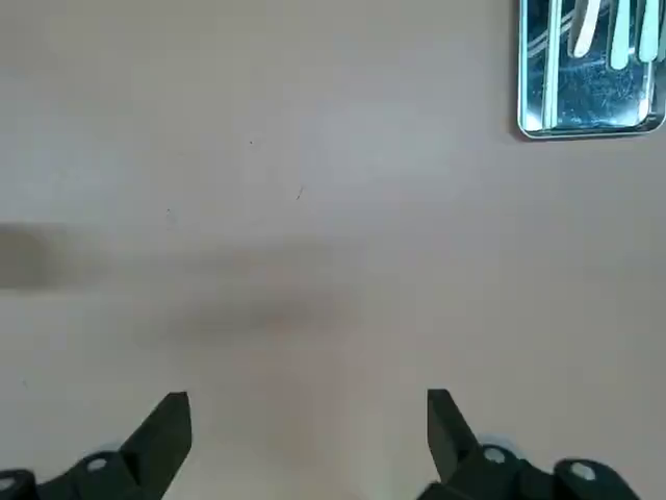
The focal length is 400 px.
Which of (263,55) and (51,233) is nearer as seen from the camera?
(263,55)

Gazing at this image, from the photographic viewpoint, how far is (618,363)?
0.614 meters

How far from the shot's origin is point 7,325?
0.607 m

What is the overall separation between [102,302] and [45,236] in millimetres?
125

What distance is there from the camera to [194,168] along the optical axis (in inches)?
22.51

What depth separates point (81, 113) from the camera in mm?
560

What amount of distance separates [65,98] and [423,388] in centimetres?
66.8

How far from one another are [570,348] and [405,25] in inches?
20.87

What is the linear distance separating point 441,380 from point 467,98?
416 millimetres

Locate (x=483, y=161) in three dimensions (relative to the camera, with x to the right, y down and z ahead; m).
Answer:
(0.211, -0.127, 0.570)

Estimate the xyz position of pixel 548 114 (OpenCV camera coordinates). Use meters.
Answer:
(0.299, -0.192, 0.558)

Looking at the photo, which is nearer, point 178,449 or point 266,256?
point 178,449

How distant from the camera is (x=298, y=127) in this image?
563 millimetres

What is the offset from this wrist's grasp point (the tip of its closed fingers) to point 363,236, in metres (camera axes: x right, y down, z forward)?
(0.051, -0.076, 0.430)

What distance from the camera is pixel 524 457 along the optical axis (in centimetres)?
63.6

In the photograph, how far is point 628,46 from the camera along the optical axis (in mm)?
548

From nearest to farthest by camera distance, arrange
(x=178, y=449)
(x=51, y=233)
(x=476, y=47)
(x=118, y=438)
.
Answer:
(x=178, y=449)
(x=476, y=47)
(x=51, y=233)
(x=118, y=438)

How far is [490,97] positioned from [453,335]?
347 mm

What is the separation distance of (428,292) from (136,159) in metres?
0.462

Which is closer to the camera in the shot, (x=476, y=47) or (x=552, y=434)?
(x=476, y=47)

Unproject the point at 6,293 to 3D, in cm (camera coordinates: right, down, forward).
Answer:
(-49.1, 6.2, 59.9)

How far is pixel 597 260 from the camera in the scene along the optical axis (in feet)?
1.937

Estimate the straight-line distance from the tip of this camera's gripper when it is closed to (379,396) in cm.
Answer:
50.2

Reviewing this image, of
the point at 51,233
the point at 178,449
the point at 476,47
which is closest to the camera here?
the point at 178,449

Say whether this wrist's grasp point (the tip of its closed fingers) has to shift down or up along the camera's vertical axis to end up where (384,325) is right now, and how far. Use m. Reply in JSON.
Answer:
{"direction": "down", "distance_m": 0.056}

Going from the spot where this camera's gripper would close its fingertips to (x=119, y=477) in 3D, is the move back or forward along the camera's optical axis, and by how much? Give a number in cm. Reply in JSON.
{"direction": "back", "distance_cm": 6.3}

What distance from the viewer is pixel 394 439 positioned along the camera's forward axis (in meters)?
0.633
